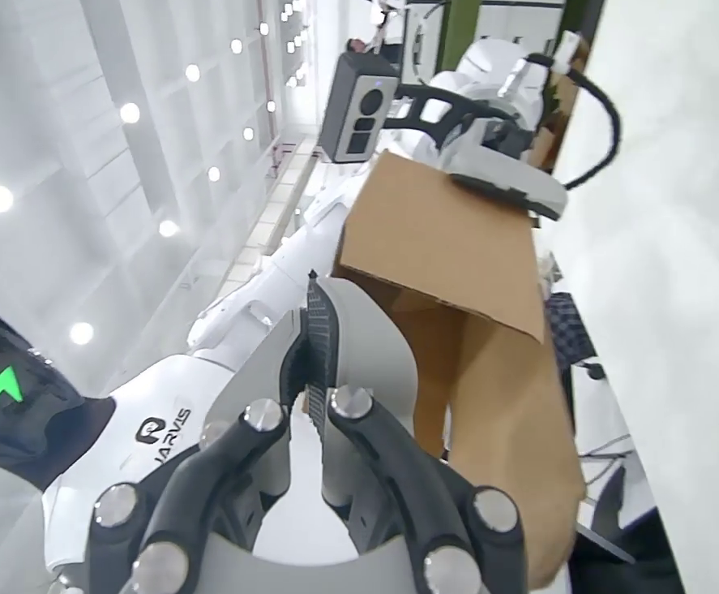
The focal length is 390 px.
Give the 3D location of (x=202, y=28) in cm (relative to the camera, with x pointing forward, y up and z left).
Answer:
(510.7, 372.2, 217.6)

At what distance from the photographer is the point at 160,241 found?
4.896 meters

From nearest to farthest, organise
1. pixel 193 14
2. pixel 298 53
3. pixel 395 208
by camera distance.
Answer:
pixel 395 208 → pixel 193 14 → pixel 298 53

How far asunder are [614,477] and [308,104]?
7.400 m

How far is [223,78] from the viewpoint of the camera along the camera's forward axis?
18.757 ft

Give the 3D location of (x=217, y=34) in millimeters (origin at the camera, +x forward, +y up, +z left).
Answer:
(5440, 3855, 2079)

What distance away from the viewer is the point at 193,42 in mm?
4934

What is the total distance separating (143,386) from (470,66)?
1.682 feet

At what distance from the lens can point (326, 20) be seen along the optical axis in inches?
233.52

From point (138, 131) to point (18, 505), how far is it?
4236mm

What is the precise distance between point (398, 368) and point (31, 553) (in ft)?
17.459

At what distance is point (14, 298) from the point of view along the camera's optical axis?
3.300 meters

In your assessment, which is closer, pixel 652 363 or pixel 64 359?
pixel 652 363

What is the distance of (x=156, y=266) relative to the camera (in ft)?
16.006

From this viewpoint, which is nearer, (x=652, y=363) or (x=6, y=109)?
(x=652, y=363)

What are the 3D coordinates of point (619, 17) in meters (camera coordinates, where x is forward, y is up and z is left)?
(0.455, 0.329, -0.307)

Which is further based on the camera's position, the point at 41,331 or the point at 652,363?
the point at 41,331

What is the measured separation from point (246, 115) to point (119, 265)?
357.2 cm

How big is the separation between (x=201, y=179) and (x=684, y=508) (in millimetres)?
6131

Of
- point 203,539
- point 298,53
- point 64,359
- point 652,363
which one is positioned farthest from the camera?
point 298,53

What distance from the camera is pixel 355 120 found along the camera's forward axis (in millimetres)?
261

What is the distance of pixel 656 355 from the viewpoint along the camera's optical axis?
0.387m

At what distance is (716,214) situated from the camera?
0.320 m
